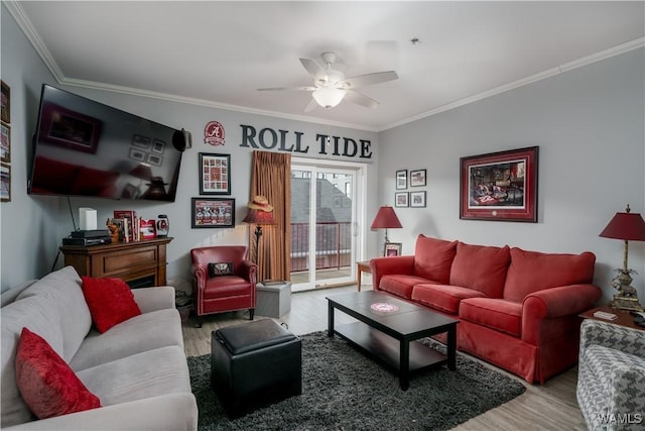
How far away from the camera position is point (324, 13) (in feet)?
7.31

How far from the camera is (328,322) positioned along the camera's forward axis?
3.49m

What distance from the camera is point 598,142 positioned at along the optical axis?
2.90 meters

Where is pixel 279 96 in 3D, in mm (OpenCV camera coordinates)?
(-527, -1464, 3934)

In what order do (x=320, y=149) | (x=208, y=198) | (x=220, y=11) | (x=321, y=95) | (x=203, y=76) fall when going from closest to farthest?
(x=220, y=11), (x=321, y=95), (x=203, y=76), (x=208, y=198), (x=320, y=149)

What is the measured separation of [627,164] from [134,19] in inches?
162

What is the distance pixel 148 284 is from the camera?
3510mm

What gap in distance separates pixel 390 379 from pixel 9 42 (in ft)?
11.8

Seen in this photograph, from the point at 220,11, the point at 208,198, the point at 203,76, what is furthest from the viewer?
the point at 208,198

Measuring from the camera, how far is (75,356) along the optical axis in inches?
73.8

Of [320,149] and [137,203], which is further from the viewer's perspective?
[320,149]

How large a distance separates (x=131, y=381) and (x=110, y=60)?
113 inches

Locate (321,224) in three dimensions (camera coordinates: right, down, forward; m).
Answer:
(-0.01, 0.16, 5.57)

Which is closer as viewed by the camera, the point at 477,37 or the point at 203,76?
the point at 477,37

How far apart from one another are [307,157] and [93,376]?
3860mm

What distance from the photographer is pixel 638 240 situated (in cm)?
242

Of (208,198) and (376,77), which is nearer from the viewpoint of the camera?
(376,77)

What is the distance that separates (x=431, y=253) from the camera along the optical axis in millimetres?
3949

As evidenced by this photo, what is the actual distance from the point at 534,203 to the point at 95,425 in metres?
3.85

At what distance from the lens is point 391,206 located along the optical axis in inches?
209

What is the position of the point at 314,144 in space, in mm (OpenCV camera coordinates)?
(-118, -1105, 5004)

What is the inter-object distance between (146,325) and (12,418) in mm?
1120

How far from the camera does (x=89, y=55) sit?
2904mm
